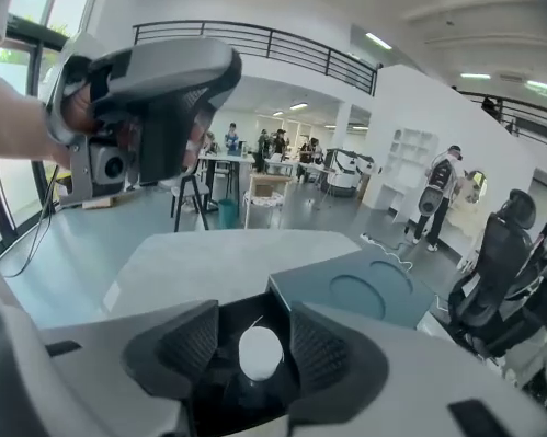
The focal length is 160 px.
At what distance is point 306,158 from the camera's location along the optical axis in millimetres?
4508

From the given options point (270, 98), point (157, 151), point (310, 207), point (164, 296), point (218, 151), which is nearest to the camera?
point (157, 151)

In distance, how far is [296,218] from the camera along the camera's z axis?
2.443m

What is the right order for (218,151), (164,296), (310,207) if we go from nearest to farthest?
(164,296) → (218,151) → (310,207)

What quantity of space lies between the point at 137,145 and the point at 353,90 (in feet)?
16.893

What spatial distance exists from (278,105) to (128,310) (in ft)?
18.241

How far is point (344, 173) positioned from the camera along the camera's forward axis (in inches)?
140.55

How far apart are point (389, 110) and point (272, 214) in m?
3.877

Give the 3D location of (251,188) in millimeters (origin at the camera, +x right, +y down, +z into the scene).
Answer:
(-202, -277, 1513)

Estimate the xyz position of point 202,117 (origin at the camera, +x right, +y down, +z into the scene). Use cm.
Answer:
(-5.6, -8.3, 11.5)

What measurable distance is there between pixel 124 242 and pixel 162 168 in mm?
1873

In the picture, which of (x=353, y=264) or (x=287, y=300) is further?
(x=353, y=264)

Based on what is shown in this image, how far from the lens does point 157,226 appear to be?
1.629m

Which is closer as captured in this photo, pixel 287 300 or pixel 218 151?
pixel 287 300

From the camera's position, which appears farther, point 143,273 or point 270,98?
point 270,98

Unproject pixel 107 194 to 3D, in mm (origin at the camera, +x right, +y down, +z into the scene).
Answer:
(-143, -22, 103)

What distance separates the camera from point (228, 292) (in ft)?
0.902

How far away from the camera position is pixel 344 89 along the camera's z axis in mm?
3417

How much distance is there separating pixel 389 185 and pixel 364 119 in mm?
3015

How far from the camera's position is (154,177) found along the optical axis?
0.127 meters

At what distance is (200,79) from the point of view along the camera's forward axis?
0.075 metres

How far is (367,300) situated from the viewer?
0.192 metres

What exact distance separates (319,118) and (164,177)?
18.985ft
